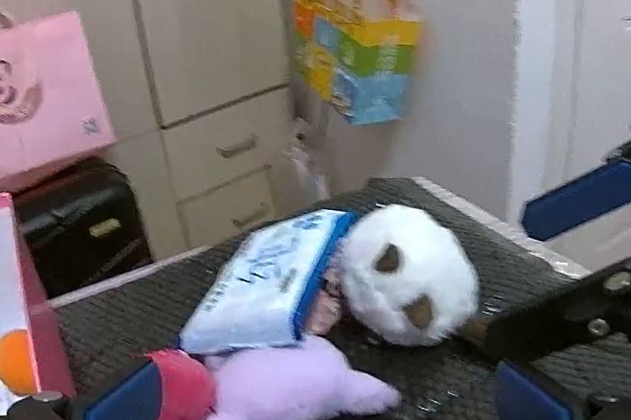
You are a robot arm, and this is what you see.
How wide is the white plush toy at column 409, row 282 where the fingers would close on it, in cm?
around 7.6cm
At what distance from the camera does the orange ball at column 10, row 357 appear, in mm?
around 304mm
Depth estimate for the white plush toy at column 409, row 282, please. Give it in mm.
around 310mm
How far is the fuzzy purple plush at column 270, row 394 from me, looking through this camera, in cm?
around 27.1cm
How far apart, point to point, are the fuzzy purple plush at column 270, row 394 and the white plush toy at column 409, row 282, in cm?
around 9.9cm
